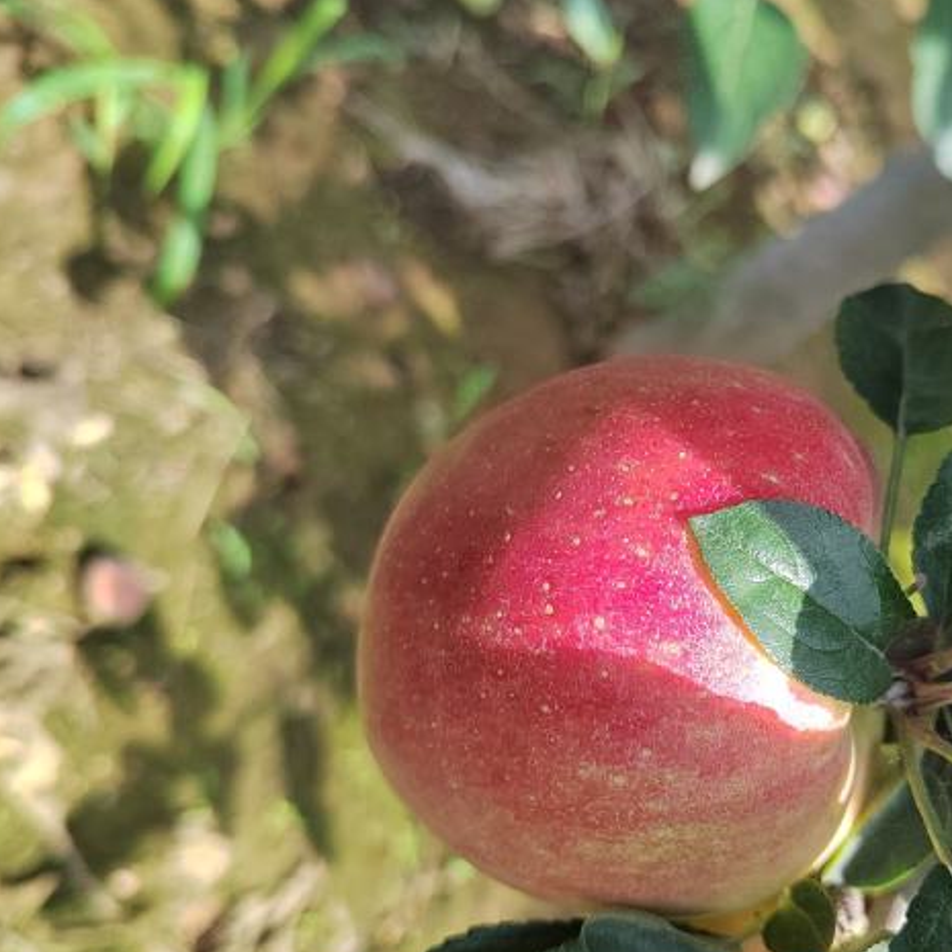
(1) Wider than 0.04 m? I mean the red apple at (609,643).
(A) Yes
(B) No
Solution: A
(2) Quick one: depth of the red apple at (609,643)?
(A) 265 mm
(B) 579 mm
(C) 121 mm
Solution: A
